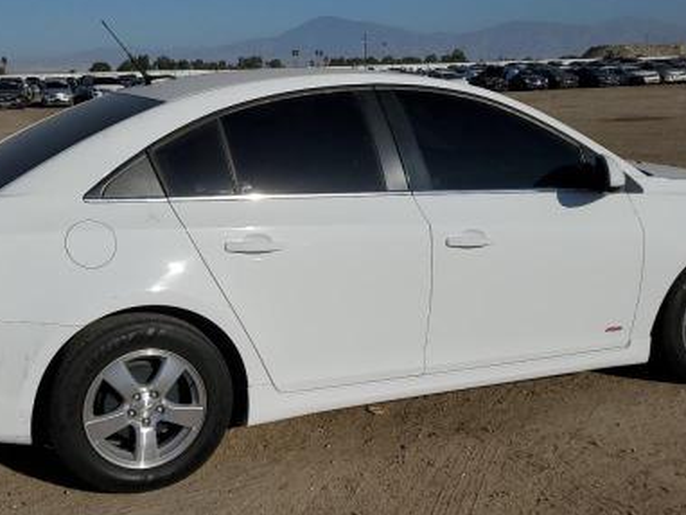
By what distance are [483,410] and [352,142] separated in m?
1.51

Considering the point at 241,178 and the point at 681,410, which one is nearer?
the point at 241,178

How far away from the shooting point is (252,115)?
12.7 feet

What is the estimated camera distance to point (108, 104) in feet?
13.7

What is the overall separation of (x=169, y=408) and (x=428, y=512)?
1100 mm

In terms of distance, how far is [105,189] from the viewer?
3.58 m

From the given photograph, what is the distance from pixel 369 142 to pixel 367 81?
309mm

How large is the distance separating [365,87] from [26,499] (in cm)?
226

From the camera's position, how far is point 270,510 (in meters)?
3.58

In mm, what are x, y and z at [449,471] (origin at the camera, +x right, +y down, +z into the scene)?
(456, 912, 3921)

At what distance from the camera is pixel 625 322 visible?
15.0ft

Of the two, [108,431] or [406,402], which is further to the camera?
[406,402]

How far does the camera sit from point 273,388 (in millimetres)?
3835

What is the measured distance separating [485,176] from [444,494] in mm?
1438

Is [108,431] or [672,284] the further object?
[672,284]

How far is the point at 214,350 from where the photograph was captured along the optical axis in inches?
145

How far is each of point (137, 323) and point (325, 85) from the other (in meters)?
1.35

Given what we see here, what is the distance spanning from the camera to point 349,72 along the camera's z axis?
4252 mm

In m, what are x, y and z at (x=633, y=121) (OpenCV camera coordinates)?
(8.30, -3.89, 27.26)

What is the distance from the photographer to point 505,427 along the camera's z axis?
14.3 feet

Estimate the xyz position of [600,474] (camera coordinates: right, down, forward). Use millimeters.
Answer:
(1083, 915, 3889)
